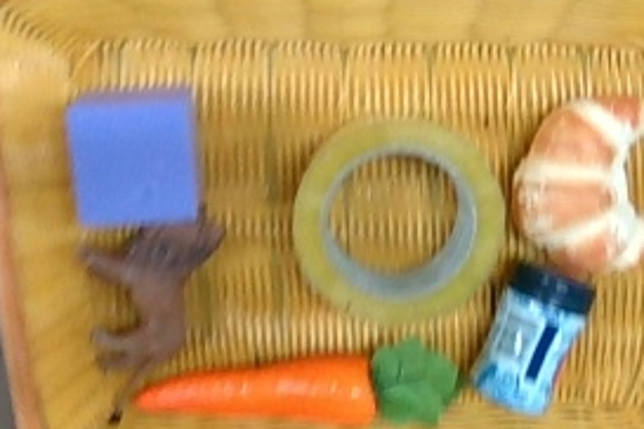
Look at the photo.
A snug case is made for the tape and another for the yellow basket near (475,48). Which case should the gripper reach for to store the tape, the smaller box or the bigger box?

the smaller box

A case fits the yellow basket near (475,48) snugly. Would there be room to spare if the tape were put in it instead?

yes

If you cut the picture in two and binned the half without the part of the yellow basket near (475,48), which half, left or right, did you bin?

left

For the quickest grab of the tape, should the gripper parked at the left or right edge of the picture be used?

right

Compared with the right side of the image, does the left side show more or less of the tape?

less

